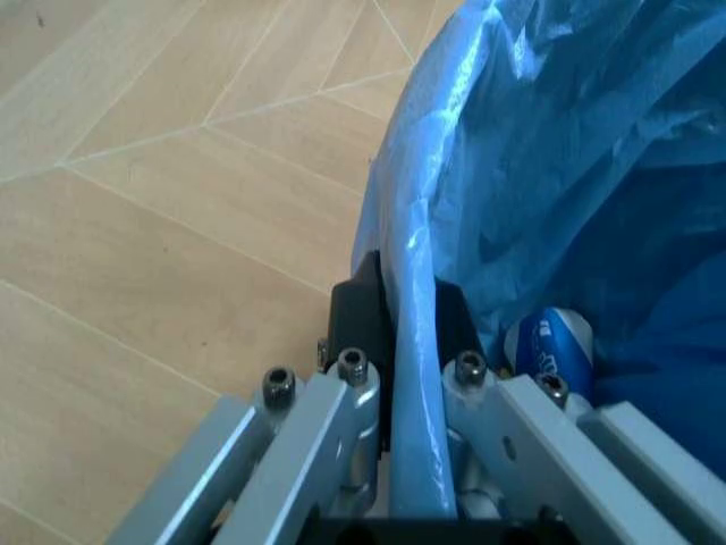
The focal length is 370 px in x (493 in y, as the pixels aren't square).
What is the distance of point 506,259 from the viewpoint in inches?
9.07

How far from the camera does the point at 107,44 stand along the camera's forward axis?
2.101ft

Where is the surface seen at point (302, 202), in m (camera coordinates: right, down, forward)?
(-0.086, -0.080, 0.549)

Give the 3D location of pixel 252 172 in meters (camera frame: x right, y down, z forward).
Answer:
(-0.164, -0.117, 0.561)

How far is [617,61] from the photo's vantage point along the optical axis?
0.165m

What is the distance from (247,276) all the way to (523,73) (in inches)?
15.82

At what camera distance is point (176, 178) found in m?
0.538

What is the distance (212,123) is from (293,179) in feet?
0.518

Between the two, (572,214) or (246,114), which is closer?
(572,214)

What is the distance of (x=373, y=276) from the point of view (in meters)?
0.126

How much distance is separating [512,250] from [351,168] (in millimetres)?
394

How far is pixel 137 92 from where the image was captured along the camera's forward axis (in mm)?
601

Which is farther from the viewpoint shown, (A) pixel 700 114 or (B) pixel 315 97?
(B) pixel 315 97

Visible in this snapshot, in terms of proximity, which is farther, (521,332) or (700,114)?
(521,332)

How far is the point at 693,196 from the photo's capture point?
0.188 metres

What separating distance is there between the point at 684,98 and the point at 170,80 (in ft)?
2.231

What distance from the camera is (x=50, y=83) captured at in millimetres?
586
